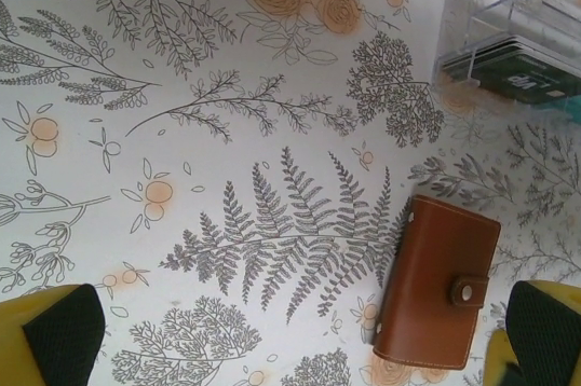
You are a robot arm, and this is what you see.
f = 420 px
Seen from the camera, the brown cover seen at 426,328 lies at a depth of 27 cm.
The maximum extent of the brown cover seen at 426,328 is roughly 10 cm.
